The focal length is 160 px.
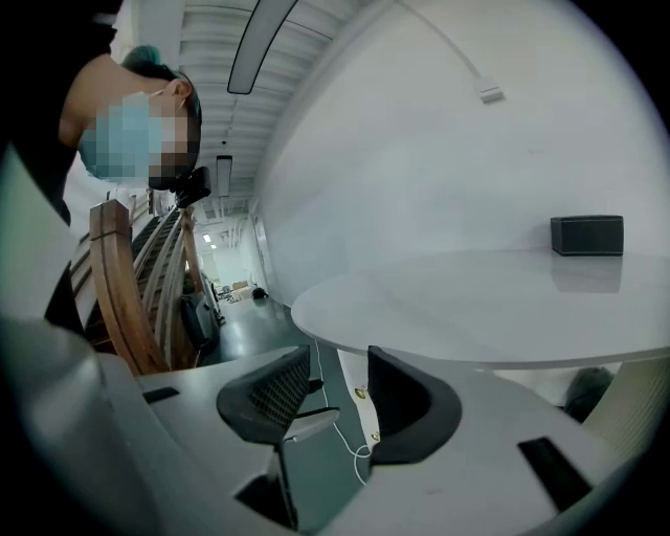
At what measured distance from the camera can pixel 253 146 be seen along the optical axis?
185.4cm

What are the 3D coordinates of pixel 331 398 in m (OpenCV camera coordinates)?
(-0.041, 0.815, 0.836)

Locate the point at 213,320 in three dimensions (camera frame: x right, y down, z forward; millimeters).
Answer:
(-1836, 763, 1920)

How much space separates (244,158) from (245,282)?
3.349m

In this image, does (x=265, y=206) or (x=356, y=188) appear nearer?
(x=356, y=188)

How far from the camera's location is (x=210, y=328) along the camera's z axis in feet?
5.703

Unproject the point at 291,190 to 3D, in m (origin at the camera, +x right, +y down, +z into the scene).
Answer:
(-0.493, -0.845, 1.553)

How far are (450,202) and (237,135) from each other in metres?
2.560

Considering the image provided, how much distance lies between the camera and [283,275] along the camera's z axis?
2408mm

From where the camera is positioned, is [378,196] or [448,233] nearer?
[448,233]

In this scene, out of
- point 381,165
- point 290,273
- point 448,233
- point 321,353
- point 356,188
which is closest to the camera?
point 448,233

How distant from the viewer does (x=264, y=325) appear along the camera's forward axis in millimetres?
2231

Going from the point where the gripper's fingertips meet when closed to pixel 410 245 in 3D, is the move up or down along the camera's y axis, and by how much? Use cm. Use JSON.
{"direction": "up", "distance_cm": 16.7}

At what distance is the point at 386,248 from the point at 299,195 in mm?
1069

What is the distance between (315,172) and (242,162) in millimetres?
2018

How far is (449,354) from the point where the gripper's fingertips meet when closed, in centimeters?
12.8

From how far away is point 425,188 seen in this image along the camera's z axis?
0.593 metres

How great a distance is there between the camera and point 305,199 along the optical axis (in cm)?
137.9

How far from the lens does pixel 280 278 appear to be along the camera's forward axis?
2.592 m

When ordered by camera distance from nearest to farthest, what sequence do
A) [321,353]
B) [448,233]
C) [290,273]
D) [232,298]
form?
1. [448,233]
2. [321,353]
3. [290,273]
4. [232,298]

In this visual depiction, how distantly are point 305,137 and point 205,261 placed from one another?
14.809 ft

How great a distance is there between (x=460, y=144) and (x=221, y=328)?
3443 mm

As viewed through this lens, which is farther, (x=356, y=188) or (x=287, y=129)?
(x=287, y=129)

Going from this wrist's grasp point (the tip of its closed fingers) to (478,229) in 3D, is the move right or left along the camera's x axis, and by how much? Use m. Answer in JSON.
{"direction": "right", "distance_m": 0.538}

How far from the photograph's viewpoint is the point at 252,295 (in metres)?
4.032

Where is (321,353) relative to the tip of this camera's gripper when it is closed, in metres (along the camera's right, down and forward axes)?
(-0.137, 0.712, 1.229)

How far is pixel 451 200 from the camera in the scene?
0.524m
